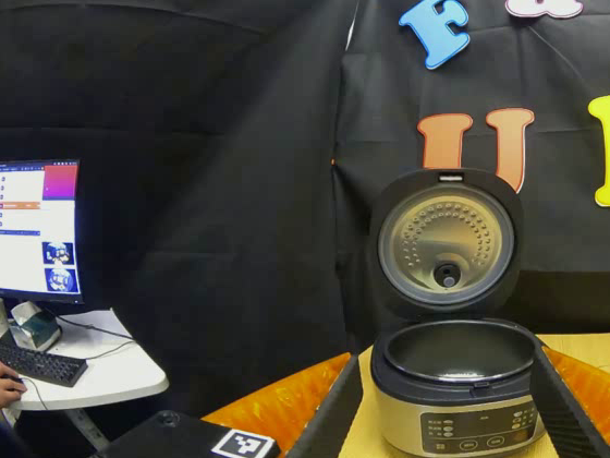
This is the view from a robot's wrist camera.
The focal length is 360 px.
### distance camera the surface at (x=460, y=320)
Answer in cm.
Approximately 43 centimetres

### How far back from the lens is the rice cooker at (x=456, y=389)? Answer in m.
Approximately 0.27 metres

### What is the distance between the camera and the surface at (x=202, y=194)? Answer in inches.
Approximately 36 inches

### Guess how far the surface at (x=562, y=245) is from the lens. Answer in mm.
Approximately 580 millimetres

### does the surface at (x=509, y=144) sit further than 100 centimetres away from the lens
No

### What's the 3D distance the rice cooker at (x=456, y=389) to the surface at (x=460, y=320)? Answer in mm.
Approximately 174 millimetres

